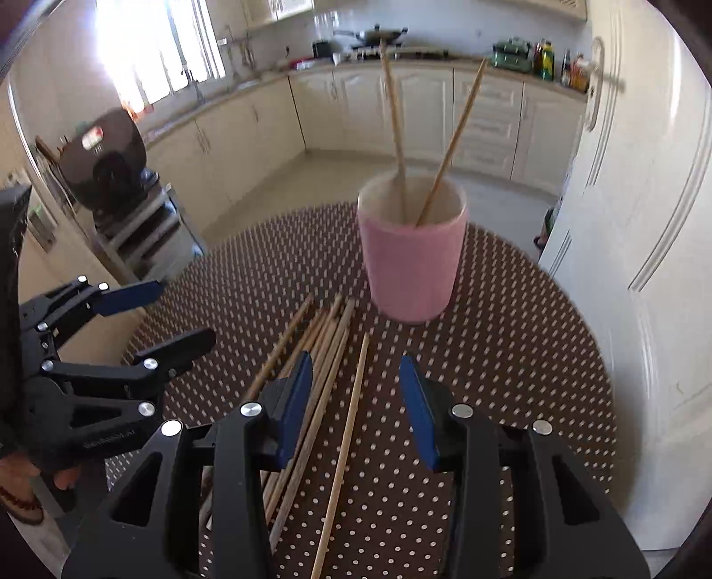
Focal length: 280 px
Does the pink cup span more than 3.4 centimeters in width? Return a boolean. true
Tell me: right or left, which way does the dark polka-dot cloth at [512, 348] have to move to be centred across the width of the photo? left
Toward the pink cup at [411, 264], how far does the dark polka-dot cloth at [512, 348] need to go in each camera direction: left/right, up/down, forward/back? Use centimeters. 10.0 centimeters left; 6.9 centimeters up; 2.4 centimeters back
